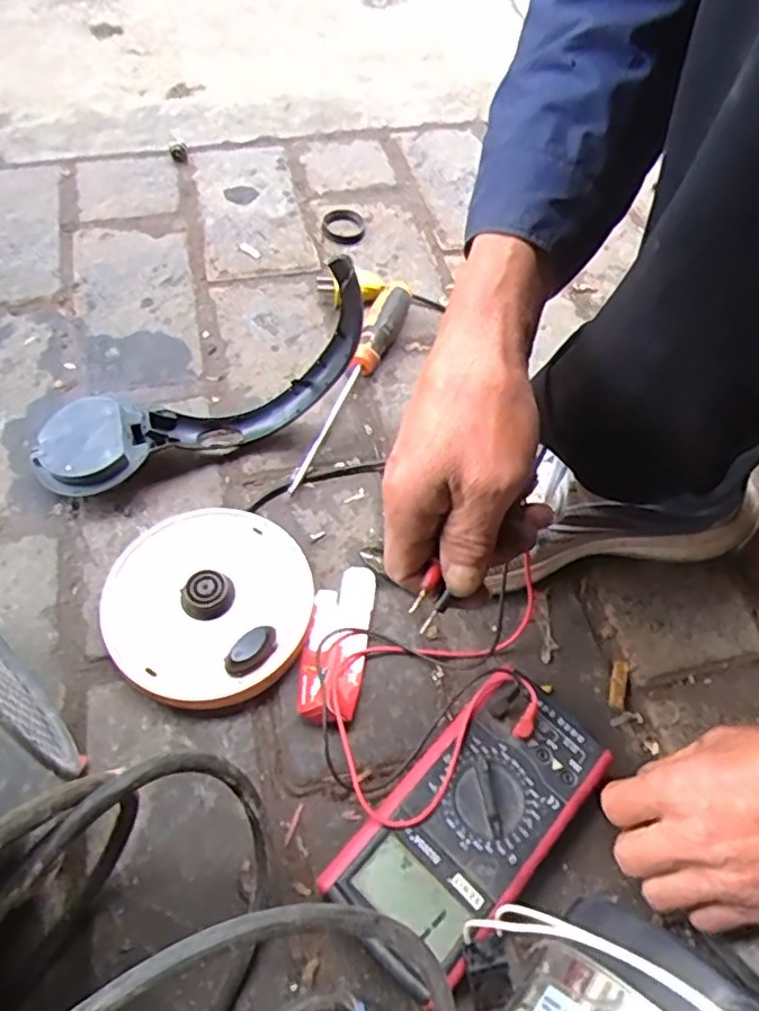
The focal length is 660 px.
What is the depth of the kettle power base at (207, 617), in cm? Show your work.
Opposite edges: (98, 609), (312, 609)
Real size across the view ≈ 15.0 cm
Size in the image = 312 - 98 = 214 px
Distance from the camera = focal length × real size / size in the image = 660 × 15.0 / 214 = 46.3 cm
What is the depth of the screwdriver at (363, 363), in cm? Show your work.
Opposite edges: (387, 282), (293, 494)
Real size across the view ≈ 20.5 cm
Size in the image = √((387 - 293)² + (494 - 282)²) = 232 px
Distance from the camera = focal length × real size / size in the image = 660 × 20.5 / 232 = 58.3 cm
